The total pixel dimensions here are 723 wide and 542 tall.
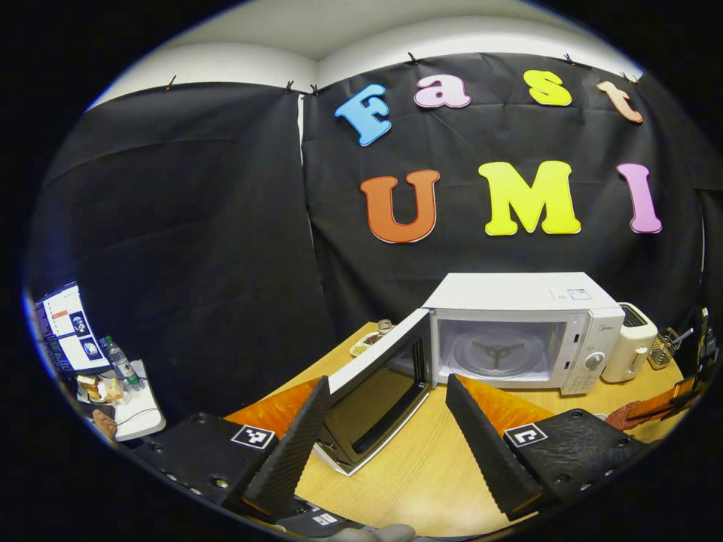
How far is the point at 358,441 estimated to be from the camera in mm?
295

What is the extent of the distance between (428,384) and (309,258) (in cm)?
72.3

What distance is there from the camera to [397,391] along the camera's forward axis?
1.269ft

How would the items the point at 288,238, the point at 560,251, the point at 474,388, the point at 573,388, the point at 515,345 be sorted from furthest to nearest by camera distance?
the point at 288,238 > the point at 560,251 > the point at 515,345 > the point at 573,388 > the point at 474,388

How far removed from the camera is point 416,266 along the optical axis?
2.789 ft

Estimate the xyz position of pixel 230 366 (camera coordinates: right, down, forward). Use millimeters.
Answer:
(-563, 441, 831)

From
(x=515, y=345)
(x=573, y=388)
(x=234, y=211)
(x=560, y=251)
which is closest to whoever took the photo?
(x=573, y=388)

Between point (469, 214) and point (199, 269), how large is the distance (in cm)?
100.2

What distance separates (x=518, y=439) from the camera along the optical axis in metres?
0.053

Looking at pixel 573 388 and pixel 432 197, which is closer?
pixel 573 388

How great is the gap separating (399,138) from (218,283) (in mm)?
925

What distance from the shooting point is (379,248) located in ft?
2.959

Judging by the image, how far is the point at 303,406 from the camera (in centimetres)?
10.1

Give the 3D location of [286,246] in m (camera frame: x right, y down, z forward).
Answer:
(-0.304, -0.111, 0.935)

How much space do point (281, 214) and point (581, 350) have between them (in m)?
1.048

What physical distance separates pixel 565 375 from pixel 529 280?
0.272 meters

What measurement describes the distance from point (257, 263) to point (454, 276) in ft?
2.335

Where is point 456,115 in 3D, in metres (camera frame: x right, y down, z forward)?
(0.325, -0.661, 0.662)

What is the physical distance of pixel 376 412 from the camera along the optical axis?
1.098ft

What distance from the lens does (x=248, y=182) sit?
828 mm

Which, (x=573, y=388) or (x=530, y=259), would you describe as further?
(x=530, y=259)

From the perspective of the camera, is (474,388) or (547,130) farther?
(547,130)

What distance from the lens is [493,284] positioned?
19.39 inches
